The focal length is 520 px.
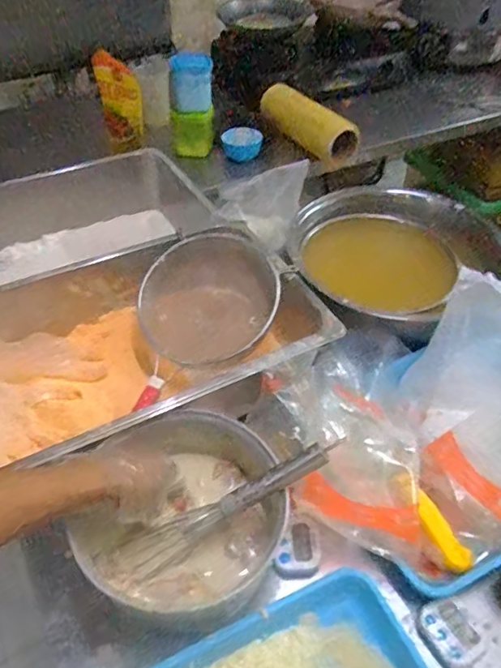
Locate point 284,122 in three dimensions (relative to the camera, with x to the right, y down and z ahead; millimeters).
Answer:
(81, -513, 1260)

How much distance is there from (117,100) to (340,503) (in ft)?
3.037

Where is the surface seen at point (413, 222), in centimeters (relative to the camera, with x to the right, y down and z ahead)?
(31.4, -21.4, 100.0)

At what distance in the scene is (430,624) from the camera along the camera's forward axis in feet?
1.916

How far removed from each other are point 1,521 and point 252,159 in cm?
107.6

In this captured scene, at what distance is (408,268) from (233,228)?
0.385m

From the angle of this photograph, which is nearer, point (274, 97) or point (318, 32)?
point (274, 97)

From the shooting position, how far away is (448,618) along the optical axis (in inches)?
23.37

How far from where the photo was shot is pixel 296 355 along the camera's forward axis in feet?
2.280

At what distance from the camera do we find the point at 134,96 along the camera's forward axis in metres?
1.087

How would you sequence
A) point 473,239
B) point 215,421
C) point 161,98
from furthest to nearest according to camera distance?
point 161,98
point 473,239
point 215,421

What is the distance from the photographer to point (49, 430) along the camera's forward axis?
74.2 cm

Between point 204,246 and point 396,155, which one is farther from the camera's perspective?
point 396,155

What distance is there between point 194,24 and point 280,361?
1646mm

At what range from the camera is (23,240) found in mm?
1112

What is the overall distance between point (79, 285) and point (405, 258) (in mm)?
621

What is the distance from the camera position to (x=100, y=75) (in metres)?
1.129

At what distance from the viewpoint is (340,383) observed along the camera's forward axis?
718mm

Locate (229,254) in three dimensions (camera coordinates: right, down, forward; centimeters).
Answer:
(-3.6, -13.3, 86.8)

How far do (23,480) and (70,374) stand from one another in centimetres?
35.4

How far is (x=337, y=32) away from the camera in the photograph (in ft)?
5.003

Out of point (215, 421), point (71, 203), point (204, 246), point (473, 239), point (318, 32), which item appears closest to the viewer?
point (215, 421)

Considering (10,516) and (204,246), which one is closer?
(10,516)
